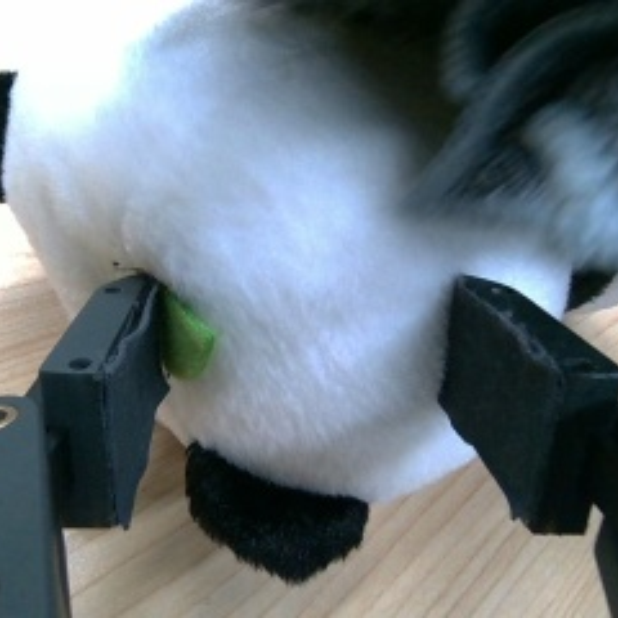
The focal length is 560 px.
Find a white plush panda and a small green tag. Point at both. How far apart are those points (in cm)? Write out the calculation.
White plush panda: at (292, 258), depth ~ 10.0 cm
Small green tag: at (189, 338), depth ~ 9.4 cm
Gap in the image plane ~ 2.3 cm
Depth gap = 10.0 - 9.4 = 0.6 cm
Total distance = sqrt(gap in the image plane**2 + depth gap**2) = sqrt(2.3**2 + 0.6**2) = 2.4 cm
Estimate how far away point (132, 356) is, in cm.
8.2
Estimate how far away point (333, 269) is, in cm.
10.0
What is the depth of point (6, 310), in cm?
17.1
